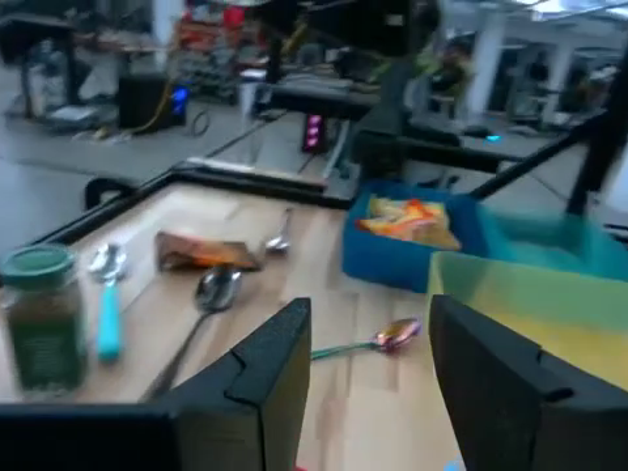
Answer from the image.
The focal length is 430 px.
From the camera's point of view, which is nearer: the point at (66,47) or the point at (385,87)?
Answer: The point at (385,87).
am i right that the point at (340,334) is further from camera than the point at (88,135)
Answer: No.
Tell me how far into the scene the point at (555,24) sits, measured from the camera.
Answer: ~4.12 meters.
How far is the point at (98,145) from me, looking through this camera?
Answer: ~4.05 meters.
How far apart are the point at (66,47) and the point at (98,145) in real space, point to point?
Answer: ~1.11 meters.
